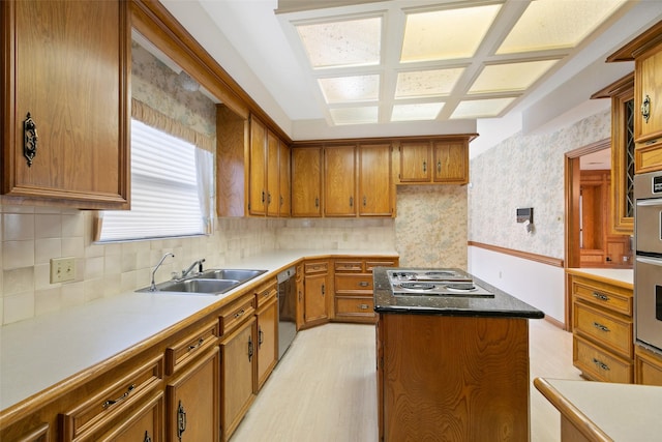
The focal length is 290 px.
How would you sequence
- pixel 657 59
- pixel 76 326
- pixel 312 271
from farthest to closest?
pixel 312 271
pixel 657 59
pixel 76 326

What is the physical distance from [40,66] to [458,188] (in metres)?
4.36

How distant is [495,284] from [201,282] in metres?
5.19

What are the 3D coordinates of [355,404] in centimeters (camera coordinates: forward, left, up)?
(214, -18, -137)

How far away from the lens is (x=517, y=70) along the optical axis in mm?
1994

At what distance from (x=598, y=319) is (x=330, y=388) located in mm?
2180

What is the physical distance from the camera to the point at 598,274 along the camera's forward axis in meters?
2.28

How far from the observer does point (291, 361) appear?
2750 mm

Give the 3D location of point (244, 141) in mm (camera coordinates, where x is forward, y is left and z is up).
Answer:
(2750, 829, 764)

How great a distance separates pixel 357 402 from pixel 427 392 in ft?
2.89

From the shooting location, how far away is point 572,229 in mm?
3473

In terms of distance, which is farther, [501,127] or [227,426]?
[501,127]

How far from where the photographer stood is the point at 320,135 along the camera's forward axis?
13.5ft

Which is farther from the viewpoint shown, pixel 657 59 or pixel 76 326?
pixel 657 59

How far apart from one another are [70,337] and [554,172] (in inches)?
190

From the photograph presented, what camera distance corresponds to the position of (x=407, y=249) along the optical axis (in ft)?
14.1

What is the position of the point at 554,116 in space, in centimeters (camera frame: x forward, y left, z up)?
(300, -234, 109)

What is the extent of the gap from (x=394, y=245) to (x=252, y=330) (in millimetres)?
2723

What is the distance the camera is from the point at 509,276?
4.79 metres

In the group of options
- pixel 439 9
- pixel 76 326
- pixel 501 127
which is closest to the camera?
pixel 76 326

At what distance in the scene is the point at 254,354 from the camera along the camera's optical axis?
207cm

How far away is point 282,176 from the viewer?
12.8 feet

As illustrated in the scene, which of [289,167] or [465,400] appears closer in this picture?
[465,400]
